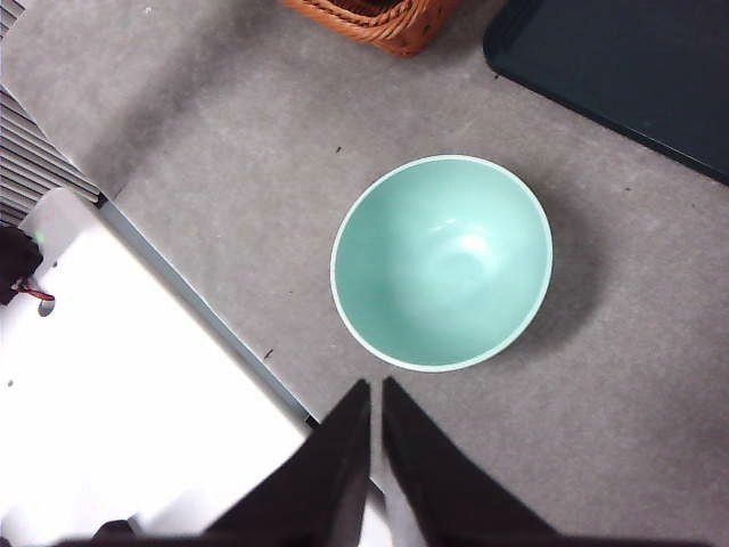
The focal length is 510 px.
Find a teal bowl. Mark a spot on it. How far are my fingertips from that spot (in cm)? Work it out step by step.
Where the fingertips would meet: at (377, 395), depth ~ 12.3 cm
Teal bowl: at (442, 262), depth ~ 32.4 cm
Forward = object depth - fingertip depth = 32.4 - 12.3 = 20.1 cm
Right of the fingertips ~ 4.3 cm
Down from the fingertips ~ -3.6 cm
Straight-line distance = sqrt(forward**2 + right**2 + down**2) = sqrt(20.1**2 + 4.3**2 + (-3.6)**2) = 20.9 cm
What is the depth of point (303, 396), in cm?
33.3
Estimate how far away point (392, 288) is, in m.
0.322
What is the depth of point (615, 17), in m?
0.331
